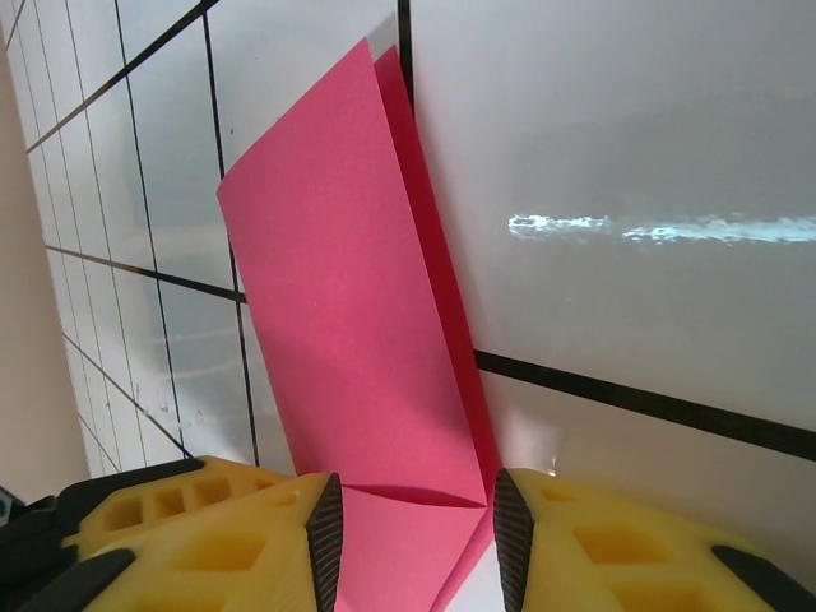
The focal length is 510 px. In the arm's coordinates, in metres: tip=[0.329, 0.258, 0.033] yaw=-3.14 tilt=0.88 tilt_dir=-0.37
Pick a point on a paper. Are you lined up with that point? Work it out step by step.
Paper: pixel (364, 334)
Spot straight below the gripper: (483, 465)
Error right in the image ~ -0.039 m
Error up in the image ~ 0.022 m
Image right, in the arm's axes = (cos(yaw), sin(yaw)) = (cos(-3.14), sin(-3.14)) = (-1.000, -0.002)
Image up, in the arm's axes = (-sin(yaw), cos(yaw)) = (0.002, -1.000)
Move = error right * image right + error up * image up = -0.039 * (-1.000, -0.002) + 0.022 * (0.002, -1.000) = (0.039, -0.022) m
Target = tip + move = (0.329, 0.258) + (0.039, -0.022) = (0.368, 0.236) m
Distance to move = sqrt(0.039**2 + (-0.022)**2) = 0.045 m
Lined up (within 0.02 m)? 0.045 >= 0.02, so no
